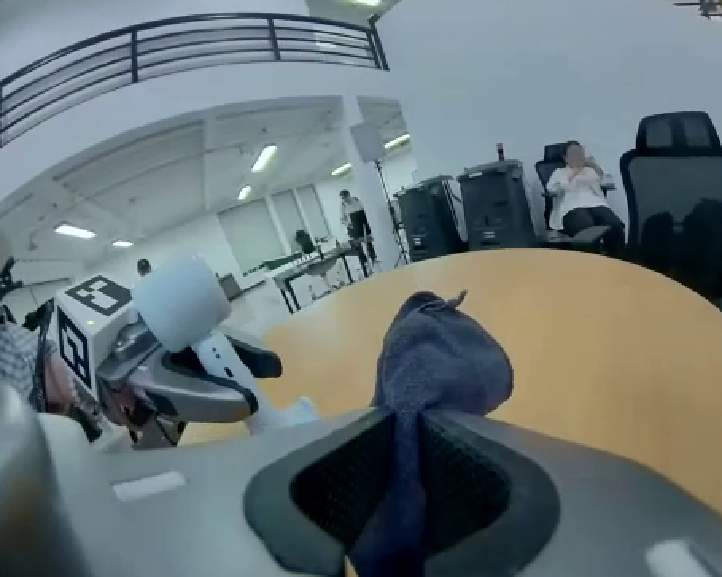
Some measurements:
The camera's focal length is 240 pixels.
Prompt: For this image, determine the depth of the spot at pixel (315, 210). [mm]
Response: 5502

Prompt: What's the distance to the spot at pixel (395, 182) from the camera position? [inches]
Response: 198.0

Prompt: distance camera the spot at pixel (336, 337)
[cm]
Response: 51.5

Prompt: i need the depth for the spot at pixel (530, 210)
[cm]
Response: 175.6

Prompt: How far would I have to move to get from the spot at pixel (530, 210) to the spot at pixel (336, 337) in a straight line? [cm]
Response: 215.4

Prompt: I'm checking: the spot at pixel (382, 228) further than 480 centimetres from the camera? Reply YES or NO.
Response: NO

